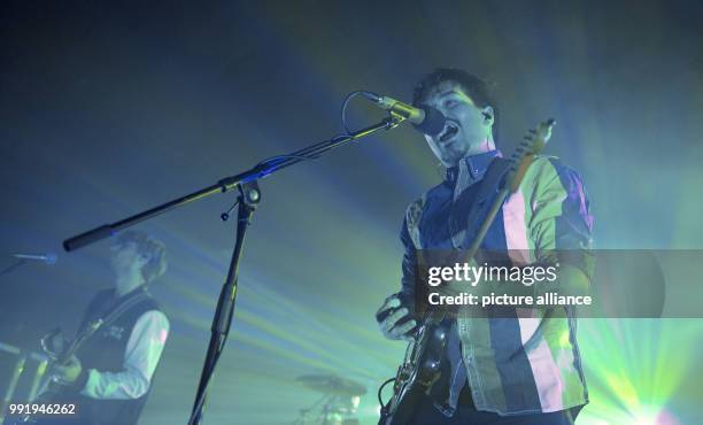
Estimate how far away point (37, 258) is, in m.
4.141
